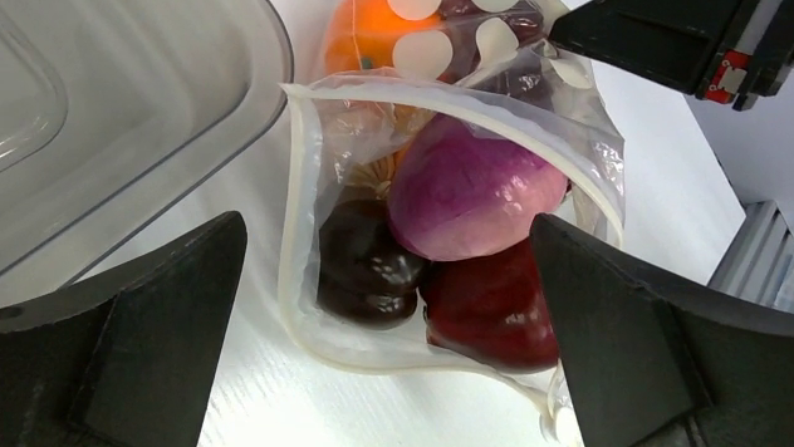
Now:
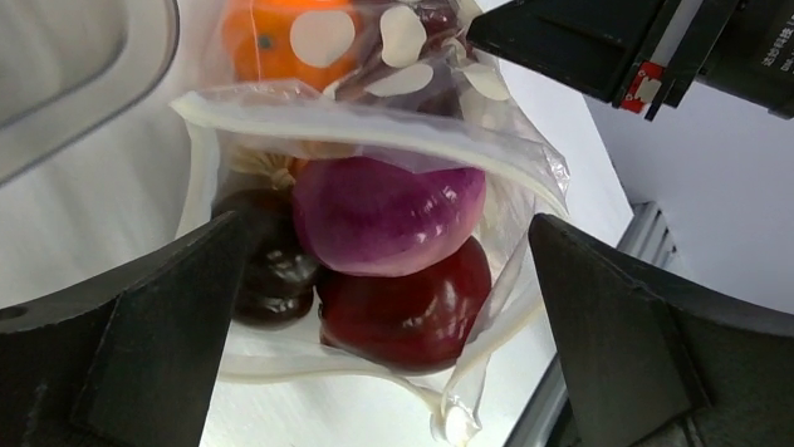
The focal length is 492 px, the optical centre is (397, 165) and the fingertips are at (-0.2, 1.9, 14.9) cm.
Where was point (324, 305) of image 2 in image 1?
[428, 307]
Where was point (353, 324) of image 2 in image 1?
[457, 322]
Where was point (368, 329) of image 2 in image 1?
[471, 326]
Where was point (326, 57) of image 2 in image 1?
[427, 75]
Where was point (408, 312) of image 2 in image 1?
[510, 308]
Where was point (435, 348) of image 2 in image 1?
[538, 346]
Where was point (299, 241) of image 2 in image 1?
[395, 239]
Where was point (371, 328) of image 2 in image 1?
[474, 325]
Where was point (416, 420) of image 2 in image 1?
[524, 419]
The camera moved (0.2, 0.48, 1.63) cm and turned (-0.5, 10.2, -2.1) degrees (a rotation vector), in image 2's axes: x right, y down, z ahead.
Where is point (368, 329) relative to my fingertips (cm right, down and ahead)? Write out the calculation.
Match in image 1: (471, 326)
Lens distortion: small
Corrected for the turn = (471, 326) rotated by (0.5, -10.2, 2.1) degrees = (377, 321)
Parallax in x = 377 - 368 = 9 px, too small to triangulate
Depth ≈ 21.2 cm
Right of the camera = (x - centre x) * depth / focal length = (368 - 397) * 21.2 / 492 = -1.2 cm
Down from the camera = (y - centre y) * depth / focal length = (329 - 165) * 21.2 / 492 = 7.1 cm
Offset = (right, down, depth) - fingertips = (-1.2, 7.1, 21.2) - (-0.2, 1.9, 14.9) = (-1.0, 5.2, 6.3) cm
Between the fingers? no
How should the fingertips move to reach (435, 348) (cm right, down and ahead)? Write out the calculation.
Match in image 1: (538, 346)
Lens distortion: small
Corrected for the turn = (538, 346) rotated by (0.5, -10.2, 2.1) degrees = (440, 339)
Parallax in y = 339 - 348 = -9 px, too small to triangulate
Depth ≈ 20.8 cm
Right of the camera = (x - centre x) * depth / focal length = (435 - 397) * 20.8 / 492 = 1.6 cm
Down from the camera = (y - centre y) * depth / focal length = (348 - 165) * 20.8 / 492 = 7.7 cm
Offset = (right, down, depth) - fingertips = (1.6, 7.7, 20.8) - (-0.2, 1.9, 14.9) = (1.8, 5.8, 5.9) cm
Between the fingers? no
